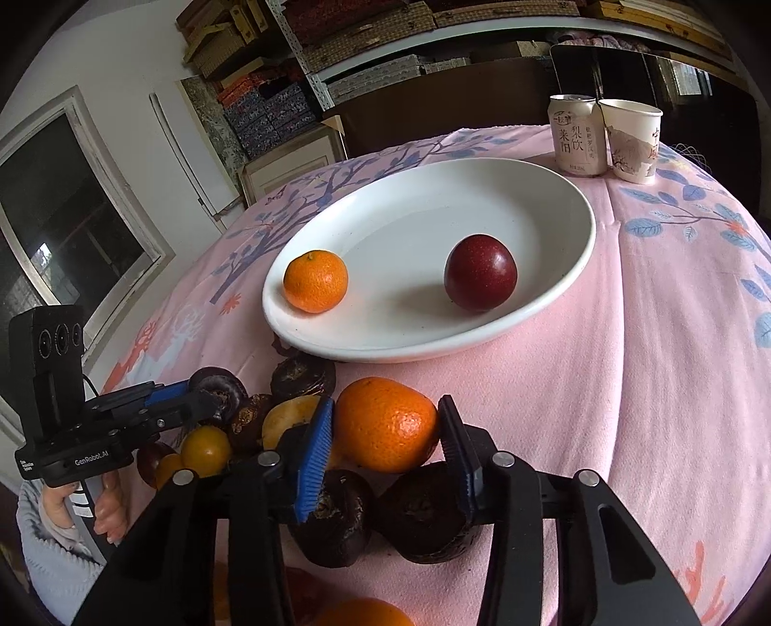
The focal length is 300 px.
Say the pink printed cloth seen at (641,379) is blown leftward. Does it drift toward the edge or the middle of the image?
the middle
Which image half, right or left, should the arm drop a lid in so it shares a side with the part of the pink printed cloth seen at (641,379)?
right
